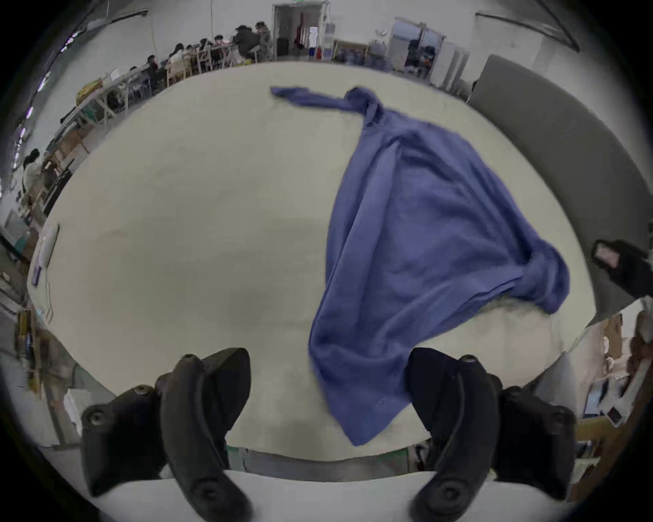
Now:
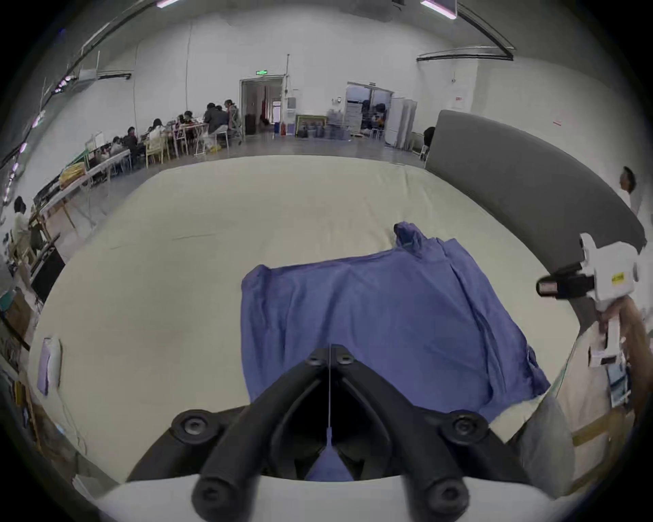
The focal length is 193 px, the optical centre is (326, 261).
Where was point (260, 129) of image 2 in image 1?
[293, 52]
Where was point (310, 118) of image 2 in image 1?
[349, 45]
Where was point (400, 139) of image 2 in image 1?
[447, 82]
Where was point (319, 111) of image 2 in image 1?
[361, 40]
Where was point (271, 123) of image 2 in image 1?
[306, 48]
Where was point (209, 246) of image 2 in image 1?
[223, 109]
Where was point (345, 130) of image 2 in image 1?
[387, 62]
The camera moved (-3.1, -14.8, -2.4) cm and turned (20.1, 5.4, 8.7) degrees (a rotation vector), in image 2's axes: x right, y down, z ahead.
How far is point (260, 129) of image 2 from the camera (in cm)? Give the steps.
Match in image 1: (293, 52)
Lens distortion: too large to triangulate
Estimated depth: about 569.8 cm
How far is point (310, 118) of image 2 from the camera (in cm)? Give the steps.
Match in image 1: (349, 45)
Lens distortion: too large to triangulate
Estimated depth: about 499.0 cm
